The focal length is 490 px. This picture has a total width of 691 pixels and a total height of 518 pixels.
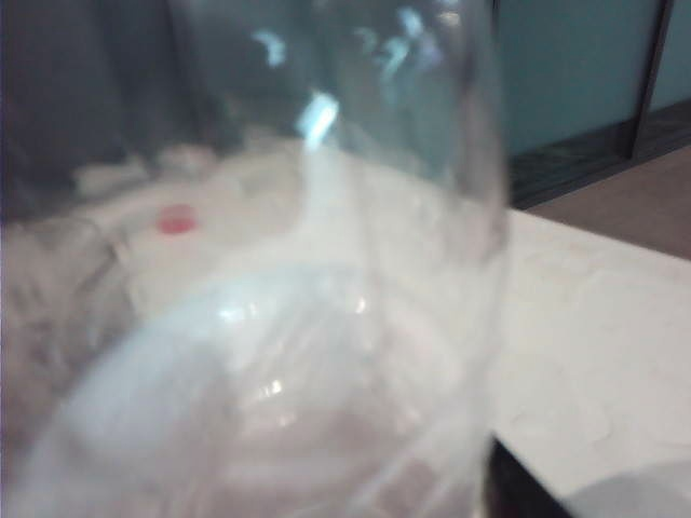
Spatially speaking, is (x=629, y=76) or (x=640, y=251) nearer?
(x=640, y=251)

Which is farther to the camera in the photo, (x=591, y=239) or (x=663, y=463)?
(x=591, y=239)

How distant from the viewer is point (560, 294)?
0.930ft

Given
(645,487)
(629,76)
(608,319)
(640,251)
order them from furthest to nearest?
(629,76) → (640,251) → (608,319) → (645,487)

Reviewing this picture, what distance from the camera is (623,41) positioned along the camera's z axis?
1894 millimetres

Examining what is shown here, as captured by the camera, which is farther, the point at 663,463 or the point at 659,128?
the point at 659,128

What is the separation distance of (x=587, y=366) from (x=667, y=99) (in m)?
2.480

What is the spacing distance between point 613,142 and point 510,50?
81.5 centimetres

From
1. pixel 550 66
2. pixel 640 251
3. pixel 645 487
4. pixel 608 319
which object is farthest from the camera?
pixel 550 66

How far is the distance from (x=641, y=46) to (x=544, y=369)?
2.215m

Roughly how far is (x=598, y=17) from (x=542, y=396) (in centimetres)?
197.8

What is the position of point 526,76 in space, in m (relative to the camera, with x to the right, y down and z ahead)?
(0.611, -0.635, 1.727)

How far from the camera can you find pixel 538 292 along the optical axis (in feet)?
0.939

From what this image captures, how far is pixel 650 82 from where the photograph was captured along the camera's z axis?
207.2cm

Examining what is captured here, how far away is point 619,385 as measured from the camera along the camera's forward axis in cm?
22.4

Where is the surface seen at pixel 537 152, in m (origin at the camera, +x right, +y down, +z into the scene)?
(0.727, -0.411, 1.932)

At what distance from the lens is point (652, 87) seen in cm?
208.7

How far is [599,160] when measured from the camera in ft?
7.060

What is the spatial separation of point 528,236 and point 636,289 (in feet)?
0.255

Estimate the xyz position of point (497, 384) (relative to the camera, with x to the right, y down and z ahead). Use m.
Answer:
(0.068, 0.060, 0.231)

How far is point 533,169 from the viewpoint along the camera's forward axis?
197.0 cm

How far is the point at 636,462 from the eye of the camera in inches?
7.56

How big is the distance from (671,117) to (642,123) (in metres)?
0.235
